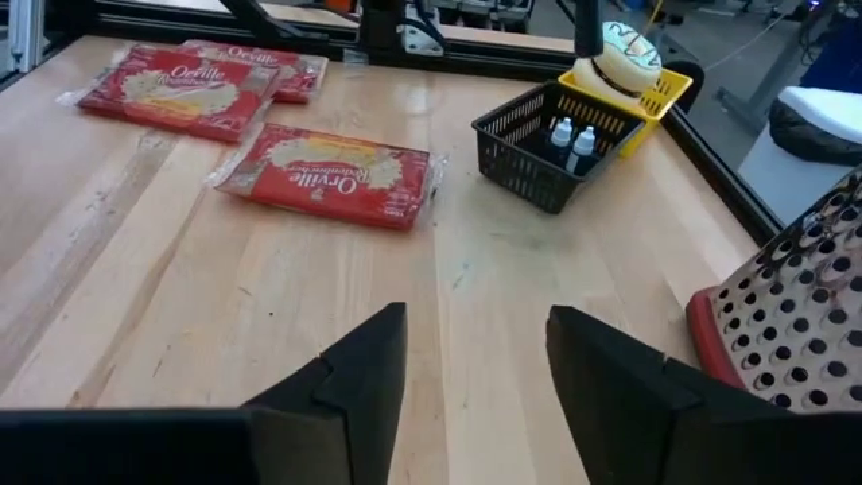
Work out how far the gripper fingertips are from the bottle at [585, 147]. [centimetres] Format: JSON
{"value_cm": 35.1}
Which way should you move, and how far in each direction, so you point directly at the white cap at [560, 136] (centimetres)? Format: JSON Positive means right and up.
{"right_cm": 11.2, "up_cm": 0.7}
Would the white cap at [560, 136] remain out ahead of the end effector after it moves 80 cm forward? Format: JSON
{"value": false}
